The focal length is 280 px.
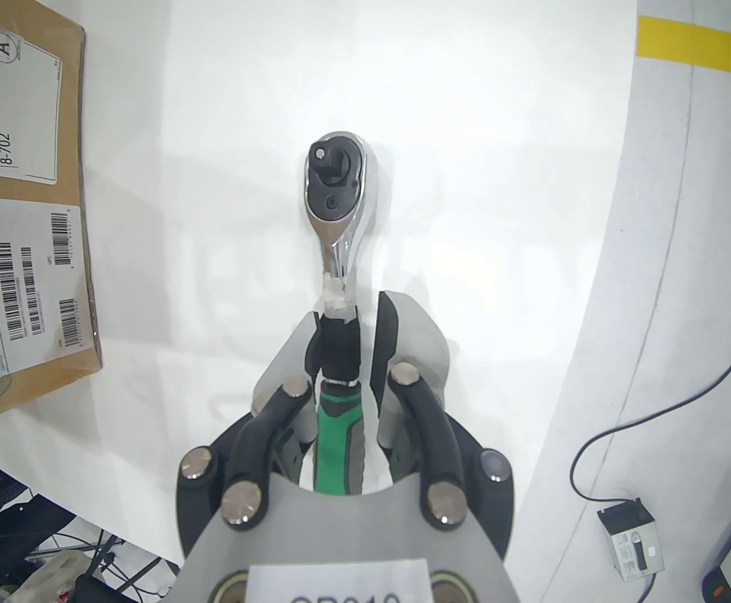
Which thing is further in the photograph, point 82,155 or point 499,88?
point 82,155

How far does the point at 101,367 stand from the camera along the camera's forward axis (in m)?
0.210

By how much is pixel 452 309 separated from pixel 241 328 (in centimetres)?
12.5

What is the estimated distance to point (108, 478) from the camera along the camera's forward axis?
24.1 cm

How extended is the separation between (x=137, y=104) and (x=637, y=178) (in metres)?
0.850

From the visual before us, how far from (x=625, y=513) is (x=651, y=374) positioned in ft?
1.338

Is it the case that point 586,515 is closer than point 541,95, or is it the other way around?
point 541,95

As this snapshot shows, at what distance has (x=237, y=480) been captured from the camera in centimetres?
6.1

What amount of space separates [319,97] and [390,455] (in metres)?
0.159

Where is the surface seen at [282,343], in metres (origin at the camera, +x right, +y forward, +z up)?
(-0.046, 0.169, -0.027)

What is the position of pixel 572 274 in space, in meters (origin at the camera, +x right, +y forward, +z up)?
(0.100, 0.125, 0.012)

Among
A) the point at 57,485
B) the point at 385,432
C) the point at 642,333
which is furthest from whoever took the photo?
the point at 642,333

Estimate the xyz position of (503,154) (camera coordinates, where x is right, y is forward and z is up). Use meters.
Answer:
(0.066, 0.121, 0.066)

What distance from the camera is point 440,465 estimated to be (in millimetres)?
64

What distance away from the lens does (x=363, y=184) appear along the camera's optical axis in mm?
116

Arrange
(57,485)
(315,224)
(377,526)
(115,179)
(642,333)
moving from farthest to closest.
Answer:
1. (642,333)
2. (57,485)
3. (115,179)
4. (315,224)
5. (377,526)

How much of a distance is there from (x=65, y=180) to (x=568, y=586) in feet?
5.096

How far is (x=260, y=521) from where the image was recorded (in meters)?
0.055

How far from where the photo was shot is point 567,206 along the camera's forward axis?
0.120 meters

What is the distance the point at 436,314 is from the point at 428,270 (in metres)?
0.024

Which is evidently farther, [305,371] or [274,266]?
[274,266]

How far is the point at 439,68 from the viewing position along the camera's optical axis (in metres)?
0.118

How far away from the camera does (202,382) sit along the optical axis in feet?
0.624
